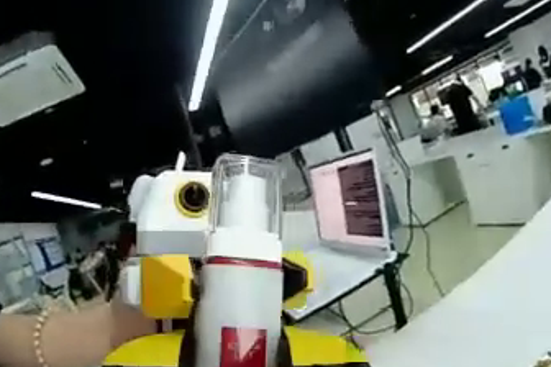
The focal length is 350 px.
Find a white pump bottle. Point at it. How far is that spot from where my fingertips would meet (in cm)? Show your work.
Where the fingertips would meet: at (264, 321), depth ≈ 12.8 cm
White pump bottle: at (238, 351), depth ≈ 9.4 cm
Forward = object depth − fingertip depth = 9.4 − 12.8 = -3.4 cm
Right of the fingertips ≈ -1.1 cm
Down from the fingertips ≈ -0.5 cm
Distance = √(forward² + right² + down²) = √((-3.4)² + (-1.1)² + (-0.5)²) = 3.6 cm
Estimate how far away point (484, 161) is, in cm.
230.2
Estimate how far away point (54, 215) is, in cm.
553.7
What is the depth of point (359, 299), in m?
2.178
